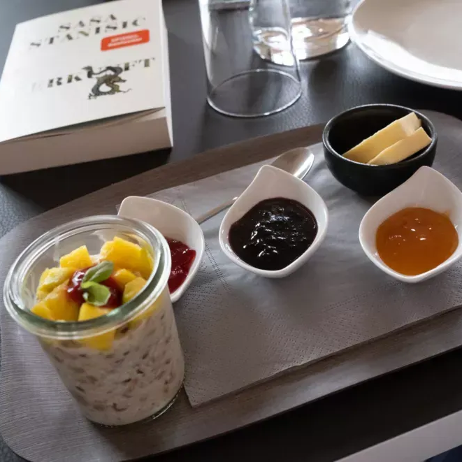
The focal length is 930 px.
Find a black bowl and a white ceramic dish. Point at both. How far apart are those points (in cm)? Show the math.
Black bowl: at (359, 132), depth ≈ 61.8 cm
White ceramic dish: at (428, 198), depth ≈ 57.1 cm
Gap in the image plane ≈ 5.9 cm
Depth gap = 61.8 - 57.1 = 4.7 cm
Straight-line distance = √(gap in the image plane² + depth gap²) = √(5.9² + 4.7²) = 7.5 cm
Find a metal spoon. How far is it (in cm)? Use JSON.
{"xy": [284, 163], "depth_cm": 62.8}
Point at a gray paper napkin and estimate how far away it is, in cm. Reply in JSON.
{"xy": [299, 302], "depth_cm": 53.6}
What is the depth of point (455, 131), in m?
0.643
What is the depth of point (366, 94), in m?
0.708
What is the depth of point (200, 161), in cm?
64.8
